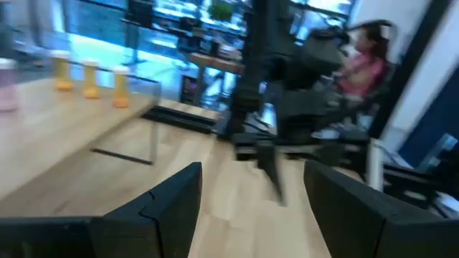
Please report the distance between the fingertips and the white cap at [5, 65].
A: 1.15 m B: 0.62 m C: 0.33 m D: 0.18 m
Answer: C
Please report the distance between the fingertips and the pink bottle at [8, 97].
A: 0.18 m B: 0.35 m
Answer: B
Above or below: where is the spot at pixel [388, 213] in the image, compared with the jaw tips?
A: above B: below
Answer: B
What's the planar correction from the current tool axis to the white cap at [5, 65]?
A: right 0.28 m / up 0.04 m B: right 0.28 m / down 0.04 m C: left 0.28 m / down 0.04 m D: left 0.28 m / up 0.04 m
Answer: D
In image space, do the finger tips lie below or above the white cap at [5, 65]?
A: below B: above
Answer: A
